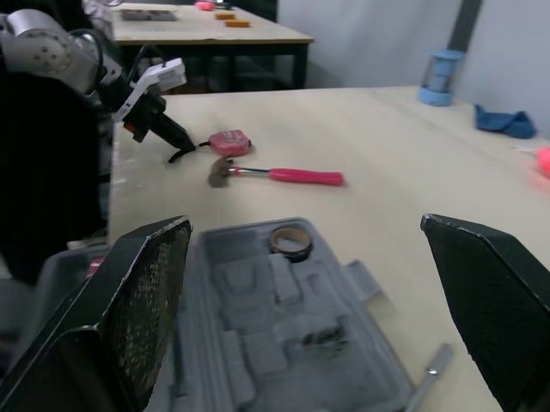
- the depth at pixel (86,47)? Roughly is fine. Answer in a sentence.
- Relative to the camera, pixel (86,47) sits at a depth of 16 inches.
- Depth of pixel (25,36) from the viewer? Roughly is fine. Answer in a sentence.
- Pixel (25,36) sits 14 inches from the camera.
- How far does the camera sit from pixel (491,325)? Roughly is fine. Answer in a sentence.
- The distance from the camera to pixel (491,325) is 3 inches.
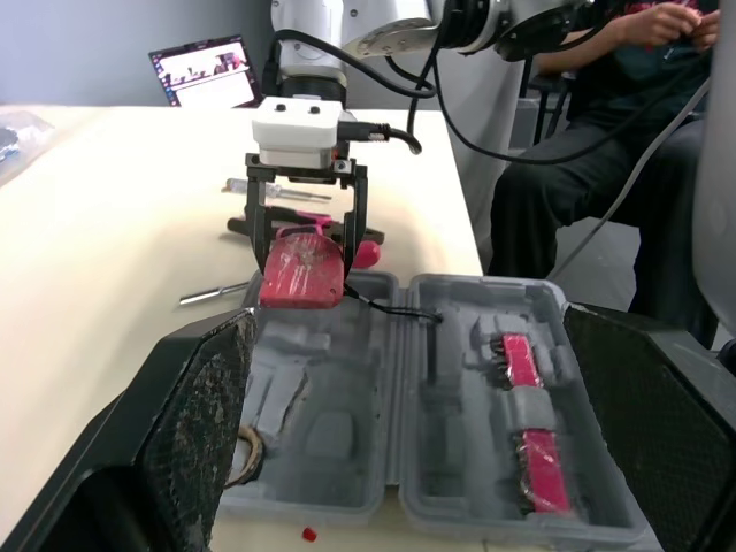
- the depth at pixel (635,468)? Roughly is fine. Answer in a sentence.
- Relative to the camera, pixel (635,468) sits at a depth of 3 inches.
- Depth of pixel (467,489) from the viewer? Roughly is fine. Answer in a sentence.
- Pixel (467,489) sits 9 inches from the camera.
- How far does the camera sit from pixel (717,285)? Roughly is fine. Answer in a sentence.
- The distance from the camera to pixel (717,285) is 10 inches.
